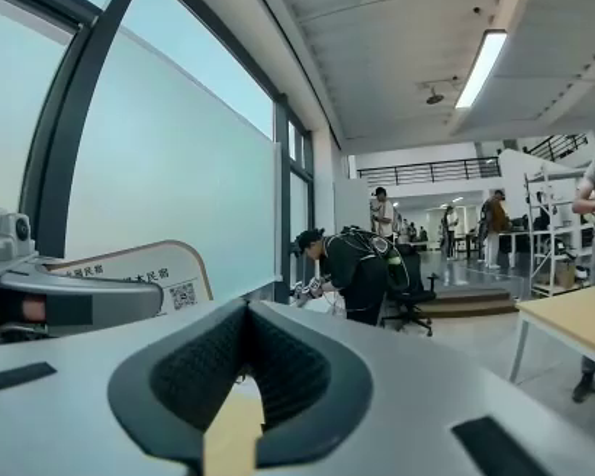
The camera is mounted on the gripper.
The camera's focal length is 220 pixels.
depth of the card stand at (x=126, y=264): 137 millimeters.
foreground pick, the point at (x=244, y=189) vs the point at (x=431, y=122): The point at (x=244, y=189).
the point at (x=156, y=84) vs the point at (x=199, y=179) nearer: The point at (x=156, y=84).
farther target (the point at (x=190, y=61), the point at (x=447, y=118)): The point at (x=447, y=118).
measured distance the card stand at (x=126, y=264) to the point at (x=447, y=118): 4173 millimeters.
the point at (x=103, y=12) depth value: 301 millimeters.
real distance the point at (x=244, y=189) to the point at (x=431, y=122): 3369 millimeters.
